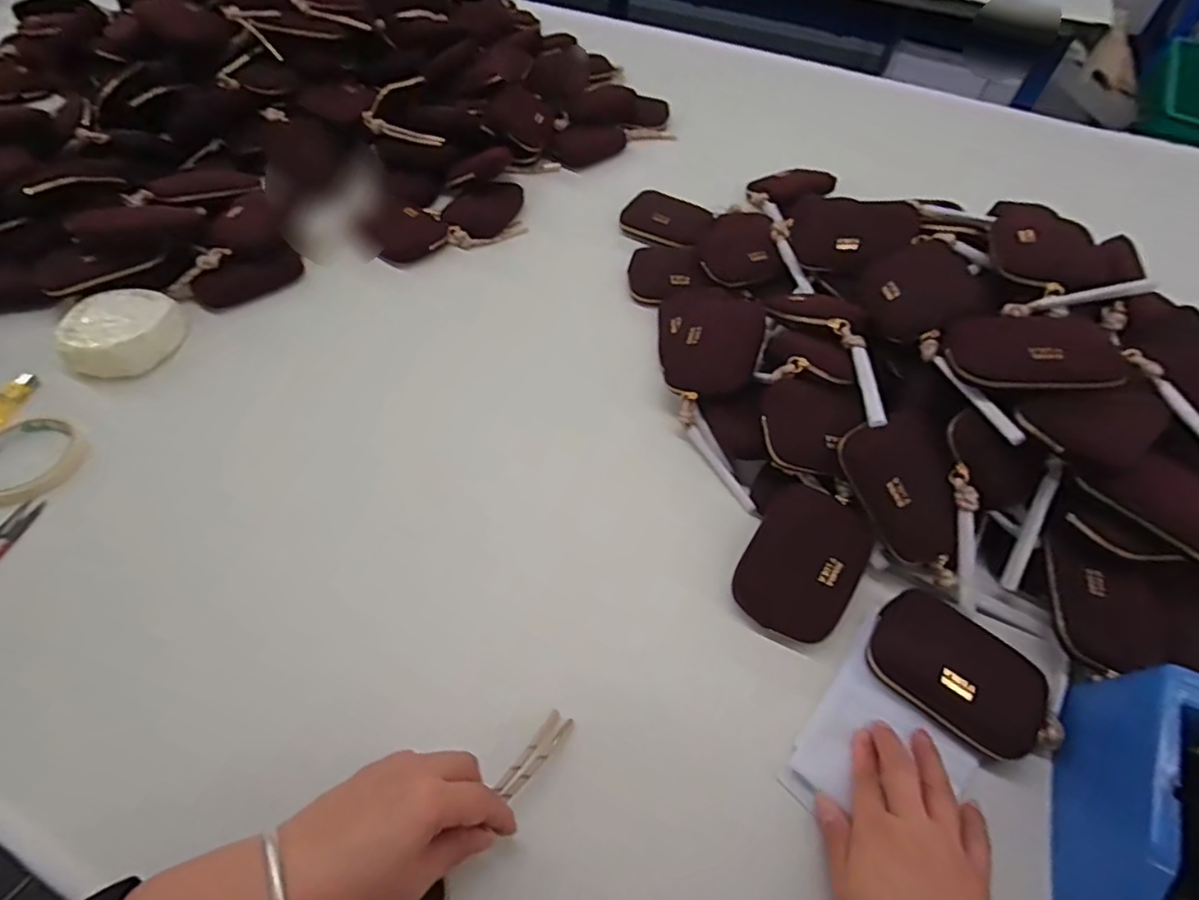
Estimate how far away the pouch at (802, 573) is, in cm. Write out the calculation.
Edge pixels: (835, 498), (769, 631)
Physical span ≈ 11.8 cm
Apparent span = √((835 − 769)² + (631 − 498)²) = 148 px
Focal length ≈ 590 px
Distance from the camera = focal length × physical span ÷ apparent span = 590 × 11.8 ÷ 148 = 47.0 cm
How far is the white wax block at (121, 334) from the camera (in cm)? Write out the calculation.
Edge pixels: (54, 334), (186, 334)
Physical span ≈ 13.8 cm
Apparent span = 186 − 54 = 132 px
Distance from the camera = focal length × physical span ÷ apparent span = 590 × 13.8 ÷ 132 = 61.7 cm
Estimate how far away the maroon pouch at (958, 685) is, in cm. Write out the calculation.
Edge pixels: (877, 615), (1043, 731)
Physical span ≈ 14.6 cm
Apparent span = √((1043 − 877)² + (731 − 615)²) = 203 px
Distance from the camera = focal length × physical span ÷ apparent span = 590 × 14.6 ÷ 203 = 42.4 cm
